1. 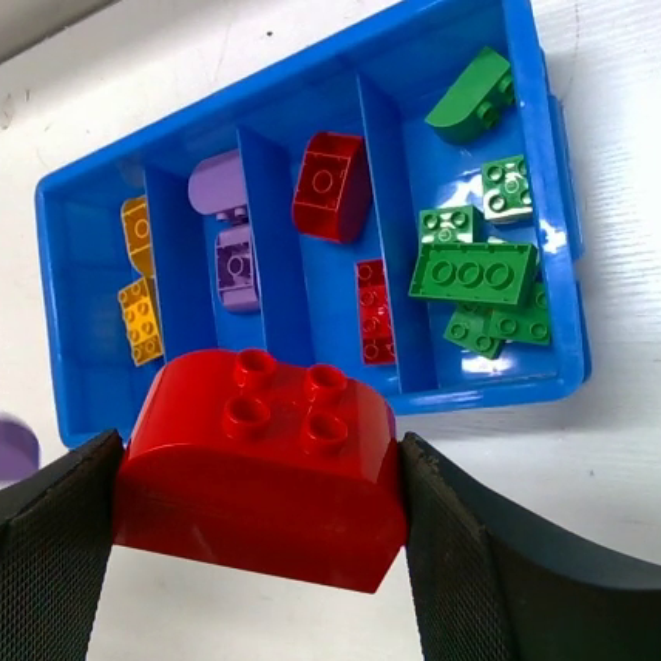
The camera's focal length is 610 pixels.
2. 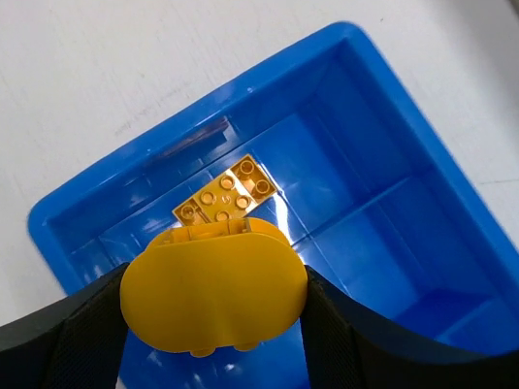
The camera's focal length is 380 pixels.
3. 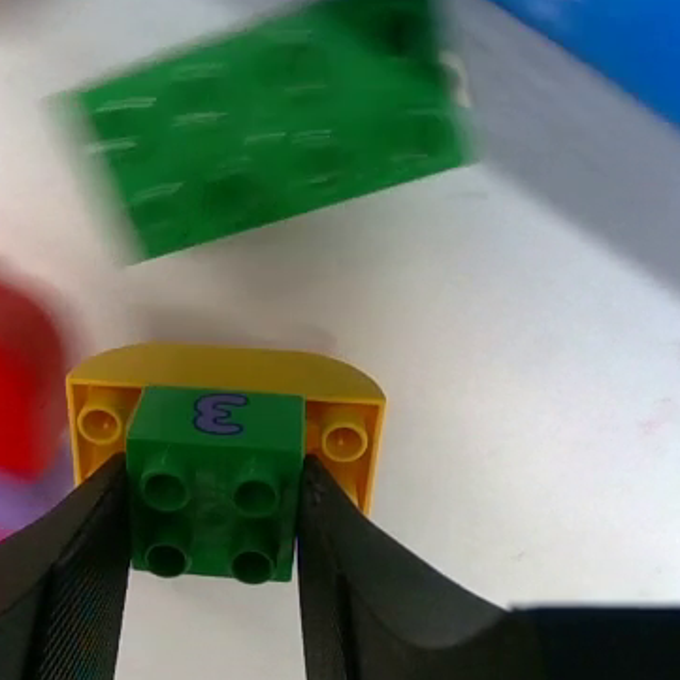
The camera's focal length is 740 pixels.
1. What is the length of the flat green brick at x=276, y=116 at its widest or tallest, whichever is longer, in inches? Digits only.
2.3
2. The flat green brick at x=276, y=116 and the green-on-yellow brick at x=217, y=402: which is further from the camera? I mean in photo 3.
green-on-yellow brick
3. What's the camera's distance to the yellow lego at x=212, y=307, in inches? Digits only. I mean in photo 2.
4.9
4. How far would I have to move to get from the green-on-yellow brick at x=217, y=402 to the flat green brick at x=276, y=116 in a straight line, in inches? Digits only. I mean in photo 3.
2.0
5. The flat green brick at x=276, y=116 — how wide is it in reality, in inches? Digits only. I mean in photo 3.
1.2
